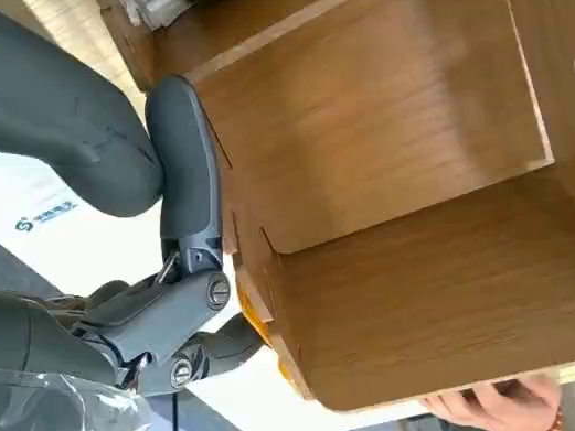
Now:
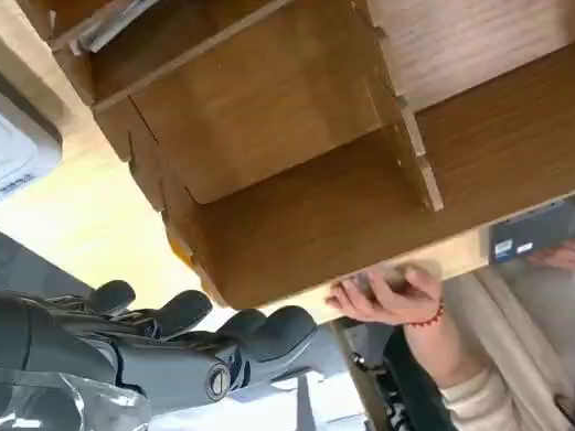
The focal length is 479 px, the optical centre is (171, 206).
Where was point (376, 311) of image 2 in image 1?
[473, 413]
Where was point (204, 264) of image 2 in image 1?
[285, 335]
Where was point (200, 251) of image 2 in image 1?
[280, 318]
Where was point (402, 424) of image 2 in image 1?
out of view
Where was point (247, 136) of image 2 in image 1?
[353, 165]
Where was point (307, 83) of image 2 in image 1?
[446, 95]
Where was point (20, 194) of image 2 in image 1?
[59, 228]
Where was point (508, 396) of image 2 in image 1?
out of view
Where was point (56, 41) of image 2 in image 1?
out of view
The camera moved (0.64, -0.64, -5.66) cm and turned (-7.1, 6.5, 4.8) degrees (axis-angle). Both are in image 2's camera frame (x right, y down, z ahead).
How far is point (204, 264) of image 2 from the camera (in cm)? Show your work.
In image 1: (285, 335)
Lens distortion: small
Without the rotation = (285, 335) rotated by (7.1, -6.5, -4.8) degrees = (234, 264)
Disparity in x = 234 - 204 = 30 px
Pixels from centre = 234 - 171 = 63 px
Depth = (focal length · move right - pixels from centre · move ahead) / disparity = (479 · 0.64 - 63 · (-5.66)) / 30 = (306.56 - (-356.58)) / 30 = 663.14 / 30 = 22.1 cm
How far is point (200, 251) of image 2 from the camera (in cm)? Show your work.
In image 1: (280, 318)
Lens distortion: small
Without the rotation = (280, 318) rotated by (7.1, -6.5, -4.8) degrees = (229, 248)
Disparity in x = 229 - 200 = 29 px
Pixels from centre = 229 - 171 = 58 px
Depth = (focal length · move right - pixels from centre · move ahead) / disparity = (479 · 0.64 - 58 · (-5.66)) / 29 = (306.56 - (-328.28)) / 29 = 634.84 / 29 = 21.9 cm
